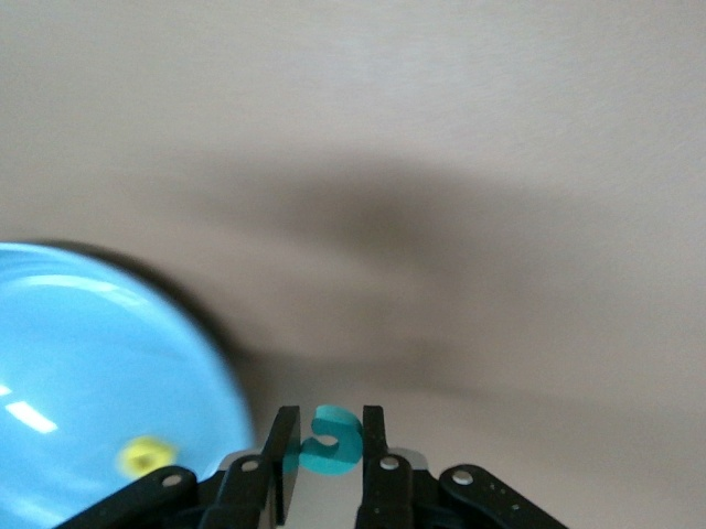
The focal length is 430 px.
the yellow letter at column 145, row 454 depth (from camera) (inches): 9.2
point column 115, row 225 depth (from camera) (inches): 7.8
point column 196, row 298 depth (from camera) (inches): 8.2
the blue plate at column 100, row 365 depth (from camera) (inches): 8.7
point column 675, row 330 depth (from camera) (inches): 7.6
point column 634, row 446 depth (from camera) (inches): 8.4
